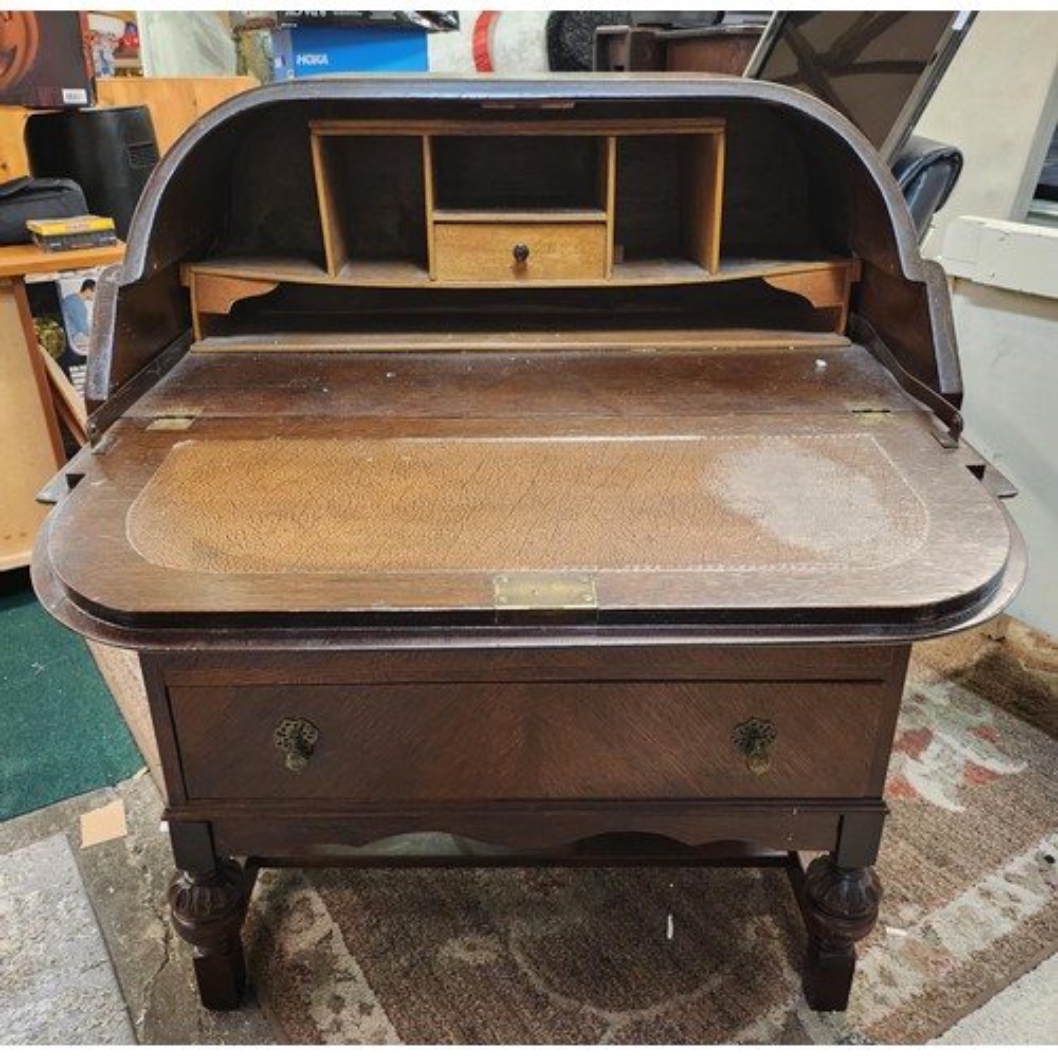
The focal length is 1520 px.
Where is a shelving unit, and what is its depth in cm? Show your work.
Location: (515, 214)
Endpoints: (185, 271), (845, 259)
Size in the image = sqrt((845 - 185)**2 + (271 - 259)**2) = 660 px
Physical size ~ 70.4 cm
Distance = focal length * physical size / size in the image = 1520 * 70.4 / 660 = 162.1 cm
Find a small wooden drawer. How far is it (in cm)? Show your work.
Location: (532, 739)
Endpoints: (176, 733), (887, 745)
Size in the image = sqrt((887 - 176)**2 + (745 - 733)**2) = 711 px
Physical size ~ 61.8 cm
Distance = focal length * physical size / size in the image = 1520 * 61.8 / 711 = 132.1 cm
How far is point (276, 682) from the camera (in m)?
1.292
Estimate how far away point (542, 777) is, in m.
1.339
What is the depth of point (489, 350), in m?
1.595
